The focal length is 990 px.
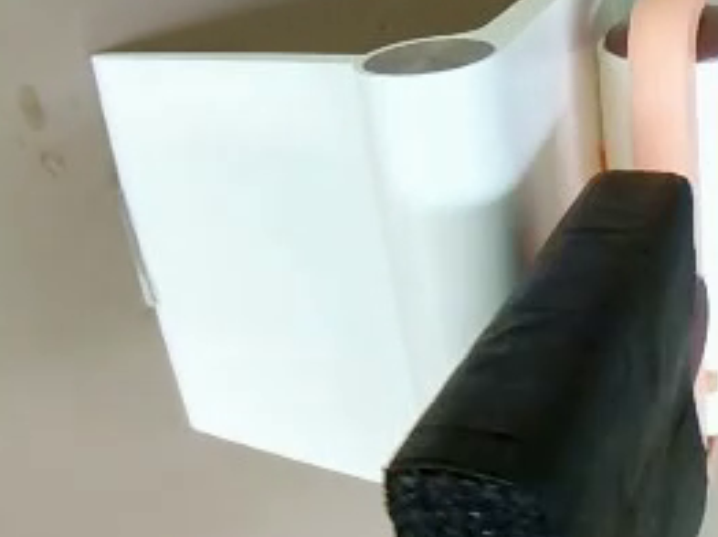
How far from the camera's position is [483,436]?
3.99 inches

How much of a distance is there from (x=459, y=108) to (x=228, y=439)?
15.0cm

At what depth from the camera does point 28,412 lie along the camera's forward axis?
0.261 meters

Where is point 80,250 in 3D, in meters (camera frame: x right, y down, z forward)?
(-0.071, -0.004, 0.246)

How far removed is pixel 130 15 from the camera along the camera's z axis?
226 millimetres

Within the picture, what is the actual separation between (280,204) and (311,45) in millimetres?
51

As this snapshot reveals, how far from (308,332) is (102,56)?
8.0 cm

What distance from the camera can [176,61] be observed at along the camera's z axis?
20.8 cm

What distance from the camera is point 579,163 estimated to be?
0.191m

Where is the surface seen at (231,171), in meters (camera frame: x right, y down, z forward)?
(-0.028, -0.020, 0.211)

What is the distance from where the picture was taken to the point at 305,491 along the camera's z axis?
0.288 m

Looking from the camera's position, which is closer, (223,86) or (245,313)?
(223,86)

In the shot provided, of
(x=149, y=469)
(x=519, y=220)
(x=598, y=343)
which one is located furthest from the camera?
(x=149, y=469)

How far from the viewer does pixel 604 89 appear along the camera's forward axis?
195 mm

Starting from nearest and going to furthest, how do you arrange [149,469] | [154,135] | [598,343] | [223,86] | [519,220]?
[598,343] → [519,220] → [223,86] → [154,135] → [149,469]

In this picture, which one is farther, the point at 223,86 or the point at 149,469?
the point at 149,469

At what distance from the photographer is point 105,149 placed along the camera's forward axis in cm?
23.7

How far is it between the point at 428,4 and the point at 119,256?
10.0cm

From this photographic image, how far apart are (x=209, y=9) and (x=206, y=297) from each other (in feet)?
0.222

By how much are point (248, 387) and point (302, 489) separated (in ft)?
0.192

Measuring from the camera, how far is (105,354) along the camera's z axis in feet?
0.847

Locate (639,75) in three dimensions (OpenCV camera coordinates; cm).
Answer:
(5.0, -3.5, 17.2)

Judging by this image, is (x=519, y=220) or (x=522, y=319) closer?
(x=522, y=319)
